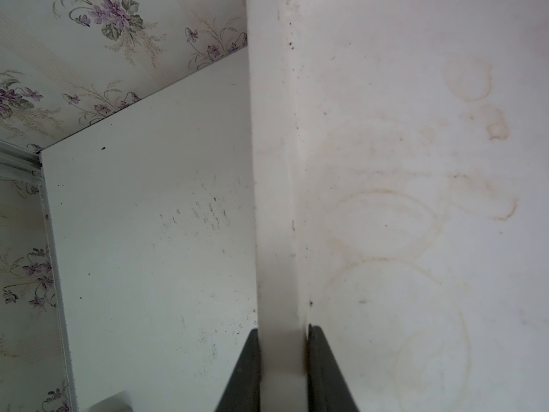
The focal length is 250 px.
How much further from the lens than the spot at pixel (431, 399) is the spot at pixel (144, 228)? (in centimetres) 31.7
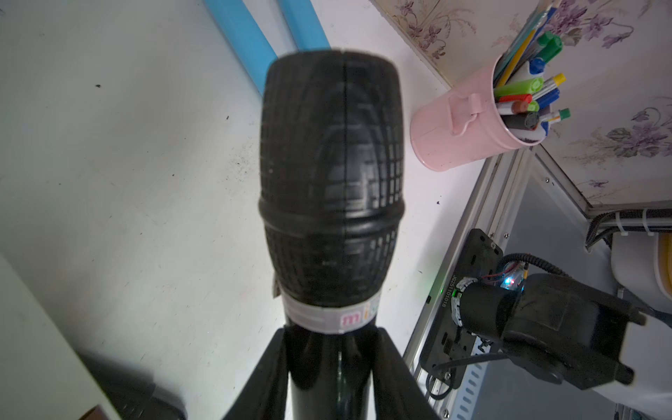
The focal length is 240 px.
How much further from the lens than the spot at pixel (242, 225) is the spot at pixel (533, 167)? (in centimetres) 18.2
